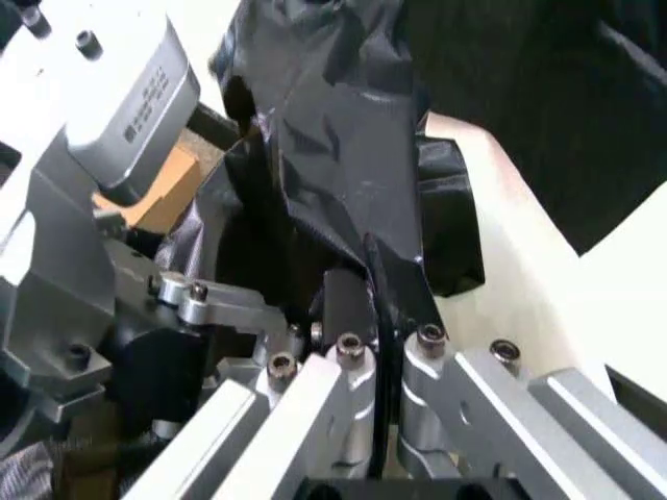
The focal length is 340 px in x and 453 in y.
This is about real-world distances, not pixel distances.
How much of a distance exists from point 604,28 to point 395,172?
0.790ft

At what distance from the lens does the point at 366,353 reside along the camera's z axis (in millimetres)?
92

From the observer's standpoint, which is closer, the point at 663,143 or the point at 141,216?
the point at 663,143

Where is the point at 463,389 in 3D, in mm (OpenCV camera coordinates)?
(30, 24, 76)

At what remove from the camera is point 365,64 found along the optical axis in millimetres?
158

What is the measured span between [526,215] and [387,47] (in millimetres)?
252

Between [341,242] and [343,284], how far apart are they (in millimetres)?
14

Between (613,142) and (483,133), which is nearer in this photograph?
(613,142)

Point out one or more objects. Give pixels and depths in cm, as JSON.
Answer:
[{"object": "bag", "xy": [334, 156], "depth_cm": 13.4}]

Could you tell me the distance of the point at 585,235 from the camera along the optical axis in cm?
29.8

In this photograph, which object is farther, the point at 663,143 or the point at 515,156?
the point at 515,156

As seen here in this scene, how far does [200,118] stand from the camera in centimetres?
56.8

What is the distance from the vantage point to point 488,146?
0.37m

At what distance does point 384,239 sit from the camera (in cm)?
12.4

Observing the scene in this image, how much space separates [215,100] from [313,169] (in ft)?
1.57

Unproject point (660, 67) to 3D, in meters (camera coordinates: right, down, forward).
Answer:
(0.229, -0.094, 0.232)

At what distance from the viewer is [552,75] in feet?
0.95

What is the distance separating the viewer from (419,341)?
0.09 m
